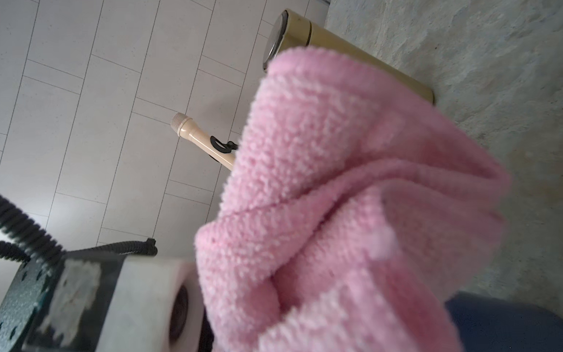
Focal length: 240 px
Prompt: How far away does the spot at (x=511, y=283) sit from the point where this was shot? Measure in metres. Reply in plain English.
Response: The spot at (x=511, y=283) lies at roughly 0.233 m from the camera.

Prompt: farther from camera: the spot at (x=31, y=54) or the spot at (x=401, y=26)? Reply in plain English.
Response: Of the spot at (x=31, y=54) and the spot at (x=401, y=26), the one with the larger depth is the spot at (x=31, y=54).

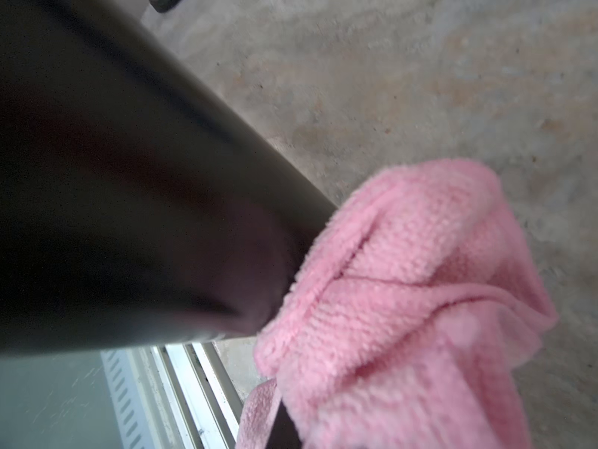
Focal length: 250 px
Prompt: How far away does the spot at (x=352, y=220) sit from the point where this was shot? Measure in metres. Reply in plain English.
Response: The spot at (x=352, y=220) lies at roughly 0.063 m from the camera.

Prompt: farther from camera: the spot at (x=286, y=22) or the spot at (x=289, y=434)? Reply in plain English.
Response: Of the spot at (x=286, y=22) and the spot at (x=289, y=434), the one with the larger depth is the spot at (x=286, y=22).

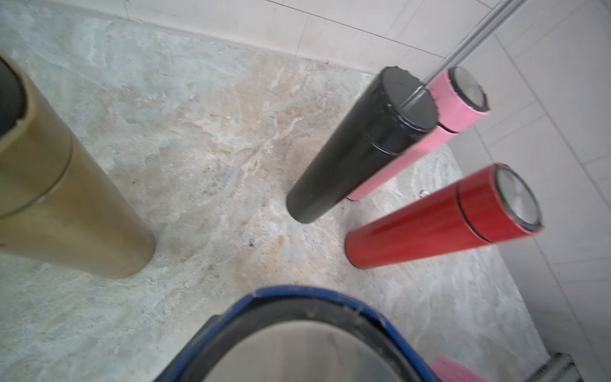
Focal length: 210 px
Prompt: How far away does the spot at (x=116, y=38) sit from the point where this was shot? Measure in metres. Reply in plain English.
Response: The spot at (x=116, y=38) lies at roughly 0.346 m from the camera.

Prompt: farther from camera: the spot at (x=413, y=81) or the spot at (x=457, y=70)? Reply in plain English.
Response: Of the spot at (x=413, y=81) and the spot at (x=457, y=70), the one with the larger depth is the spot at (x=457, y=70).

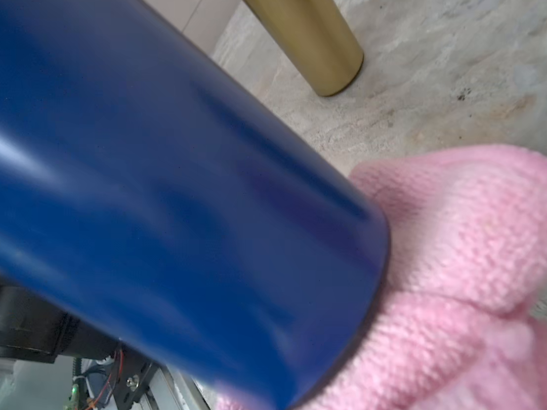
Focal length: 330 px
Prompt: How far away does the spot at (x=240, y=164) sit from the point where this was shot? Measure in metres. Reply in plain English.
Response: The spot at (x=240, y=164) lies at roughly 0.067 m from the camera.

